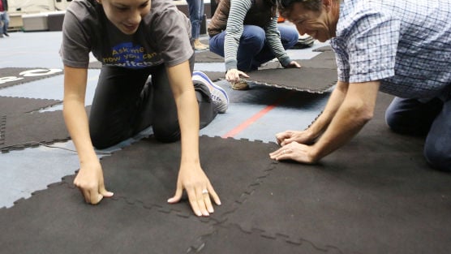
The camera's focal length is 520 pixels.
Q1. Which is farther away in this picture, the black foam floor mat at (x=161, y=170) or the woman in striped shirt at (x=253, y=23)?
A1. woman in striped shirt

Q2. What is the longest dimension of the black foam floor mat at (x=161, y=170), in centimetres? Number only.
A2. 81.0

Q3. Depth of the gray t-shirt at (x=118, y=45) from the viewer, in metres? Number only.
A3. 2.127

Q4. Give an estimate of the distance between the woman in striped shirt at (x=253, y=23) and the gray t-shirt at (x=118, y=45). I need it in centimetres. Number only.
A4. 121.2

